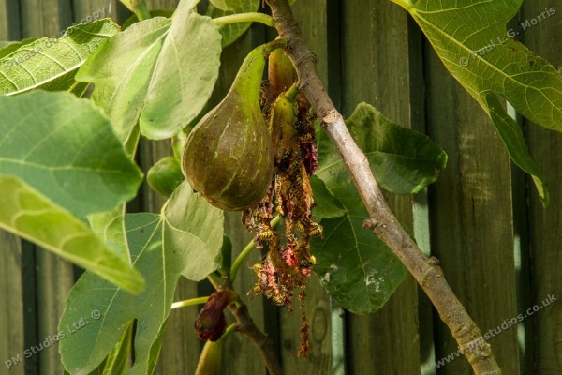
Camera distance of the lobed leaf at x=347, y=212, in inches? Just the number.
29.6

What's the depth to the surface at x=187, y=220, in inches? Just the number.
27.6

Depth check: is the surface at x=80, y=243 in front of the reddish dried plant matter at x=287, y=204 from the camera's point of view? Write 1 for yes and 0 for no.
1

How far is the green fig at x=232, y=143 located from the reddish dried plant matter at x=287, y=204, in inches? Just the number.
2.1

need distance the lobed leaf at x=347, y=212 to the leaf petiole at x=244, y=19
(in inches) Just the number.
6.6

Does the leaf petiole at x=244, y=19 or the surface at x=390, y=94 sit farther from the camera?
surface at x=390, y=94

